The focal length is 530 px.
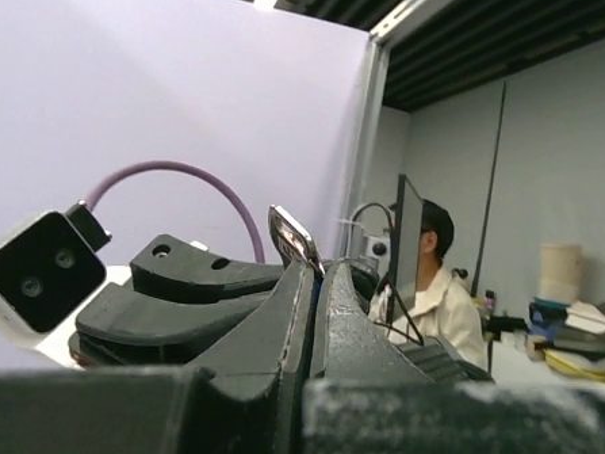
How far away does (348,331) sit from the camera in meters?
0.094

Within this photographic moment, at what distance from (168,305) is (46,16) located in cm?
72.7

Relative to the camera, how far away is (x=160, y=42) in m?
0.807

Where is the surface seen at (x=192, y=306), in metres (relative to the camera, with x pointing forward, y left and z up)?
(0.205, 0.041, -0.030)

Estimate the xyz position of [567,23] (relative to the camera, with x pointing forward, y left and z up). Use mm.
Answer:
(2878, -1506, 1153)

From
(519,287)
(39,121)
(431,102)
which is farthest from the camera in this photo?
(431,102)

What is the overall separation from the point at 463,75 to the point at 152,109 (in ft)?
11.925

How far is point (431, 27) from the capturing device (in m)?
3.426

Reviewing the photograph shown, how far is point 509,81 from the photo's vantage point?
3725 millimetres

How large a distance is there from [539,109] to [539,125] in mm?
113

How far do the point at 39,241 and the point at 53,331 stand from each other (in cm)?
3.9

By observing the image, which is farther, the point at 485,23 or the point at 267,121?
the point at 485,23

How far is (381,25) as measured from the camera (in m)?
0.818

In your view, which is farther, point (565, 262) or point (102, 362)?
point (565, 262)

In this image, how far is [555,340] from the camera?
2.670m

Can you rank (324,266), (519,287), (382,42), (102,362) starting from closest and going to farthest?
(324,266), (102,362), (382,42), (519,287)

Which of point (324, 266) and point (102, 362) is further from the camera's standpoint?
point (102, 362)

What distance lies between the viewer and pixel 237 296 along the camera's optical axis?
205 mm

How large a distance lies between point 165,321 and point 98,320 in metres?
0.029

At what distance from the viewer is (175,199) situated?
2.737 ft

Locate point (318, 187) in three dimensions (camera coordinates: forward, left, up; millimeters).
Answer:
(876, -28, 65)

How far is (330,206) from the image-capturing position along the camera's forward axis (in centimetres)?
88.3

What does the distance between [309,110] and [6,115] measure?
1.451ft
